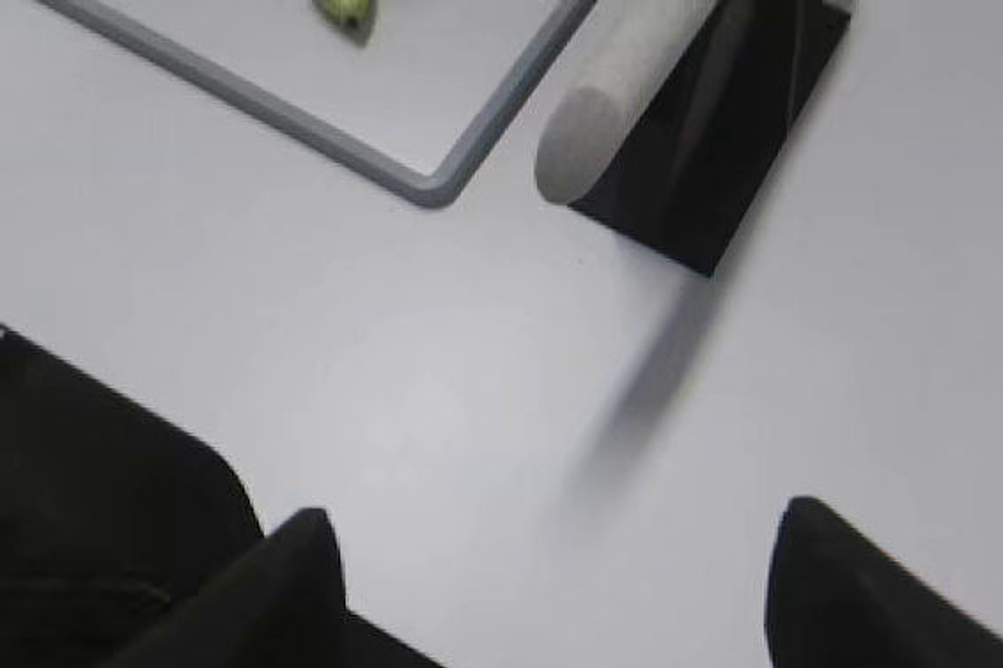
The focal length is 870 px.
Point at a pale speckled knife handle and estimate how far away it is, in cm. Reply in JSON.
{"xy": [608, 98], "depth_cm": 20.9}
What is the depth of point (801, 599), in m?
0.109
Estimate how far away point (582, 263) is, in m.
0.359
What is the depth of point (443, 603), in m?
0.308
